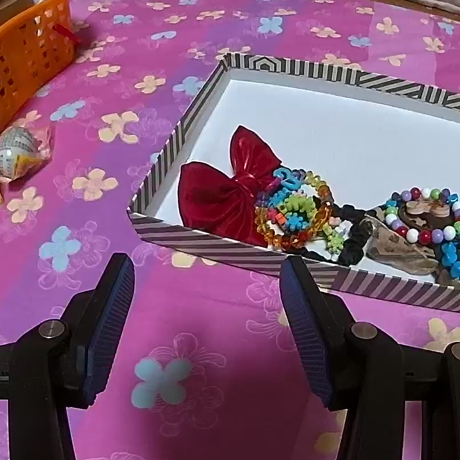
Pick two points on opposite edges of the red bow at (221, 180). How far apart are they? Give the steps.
Real size: about 6.7 cm
Edge pixels: (180, 173), (268, 189)
Size in pixels = sqrt((268 - 180)^2 + (189 - 173)^2) = 89 px
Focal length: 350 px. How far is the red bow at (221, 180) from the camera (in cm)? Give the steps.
Distance = focal length * real size / size in pixels = 350 * 6.7 / 89 = 26.3 cm
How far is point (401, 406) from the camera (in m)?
0.050
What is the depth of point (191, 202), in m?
0.238
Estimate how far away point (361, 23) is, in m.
0.491
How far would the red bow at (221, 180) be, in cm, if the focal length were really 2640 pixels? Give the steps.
Distance = focal length * real size / size in pixels = 2640 * 6.7 / 89 = 198.7 cm
